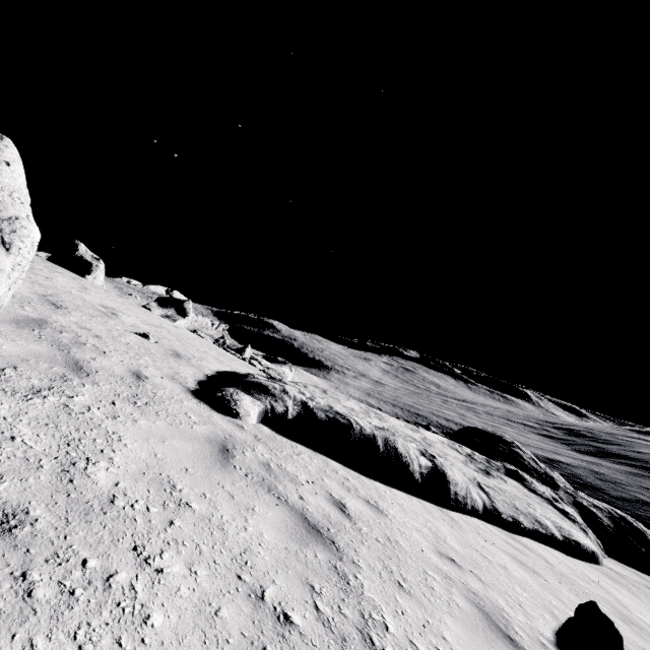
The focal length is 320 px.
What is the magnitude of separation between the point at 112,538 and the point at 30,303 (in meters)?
6.79

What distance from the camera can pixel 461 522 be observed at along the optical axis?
25.3 ft

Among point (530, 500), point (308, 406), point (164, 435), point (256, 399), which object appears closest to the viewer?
point (164, 435)

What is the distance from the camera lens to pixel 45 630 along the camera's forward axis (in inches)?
64.7

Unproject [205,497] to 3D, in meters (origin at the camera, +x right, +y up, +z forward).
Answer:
(-1.25, -1.81, 3.42)

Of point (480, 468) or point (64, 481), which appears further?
point (480, 468)

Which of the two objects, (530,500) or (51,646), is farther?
(530,500)

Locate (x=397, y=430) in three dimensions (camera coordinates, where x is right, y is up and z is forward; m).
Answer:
(3.38, -4.89, 15.11)

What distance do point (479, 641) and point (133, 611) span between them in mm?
3599

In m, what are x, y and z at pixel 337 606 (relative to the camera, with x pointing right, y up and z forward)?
(0.11, -2.49, 2.87)

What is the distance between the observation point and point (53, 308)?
7379mm

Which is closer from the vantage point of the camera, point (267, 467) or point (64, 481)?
point (64, 481)

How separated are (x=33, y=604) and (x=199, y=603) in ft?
3.12

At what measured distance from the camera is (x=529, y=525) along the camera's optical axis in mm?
10047

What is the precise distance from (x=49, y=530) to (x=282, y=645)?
1.76 m

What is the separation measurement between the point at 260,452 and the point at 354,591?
8.78ft

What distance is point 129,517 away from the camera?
8.61 ft

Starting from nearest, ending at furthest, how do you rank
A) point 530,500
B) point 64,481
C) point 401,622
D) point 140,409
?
point 64,481, point 401,622, point 140,409, point 530,500

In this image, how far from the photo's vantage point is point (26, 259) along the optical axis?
4605 mm

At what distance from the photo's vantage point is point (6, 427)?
2875mm

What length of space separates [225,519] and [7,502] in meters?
1.72

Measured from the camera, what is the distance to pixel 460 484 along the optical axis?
8891 millimetres

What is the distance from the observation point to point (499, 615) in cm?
422
